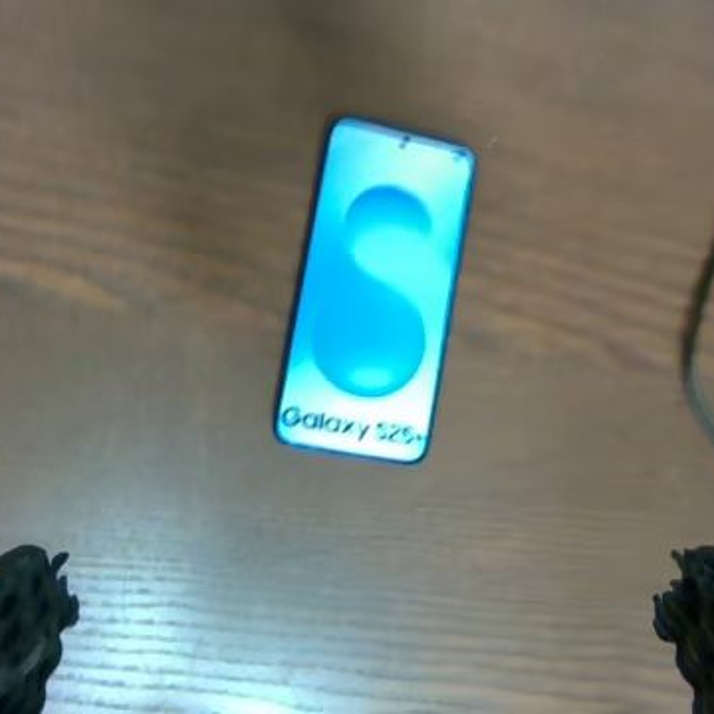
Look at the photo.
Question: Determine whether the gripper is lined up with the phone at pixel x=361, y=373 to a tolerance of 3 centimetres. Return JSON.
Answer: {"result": false}

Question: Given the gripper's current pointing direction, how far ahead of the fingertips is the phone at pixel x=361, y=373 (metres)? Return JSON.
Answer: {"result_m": 0.198}

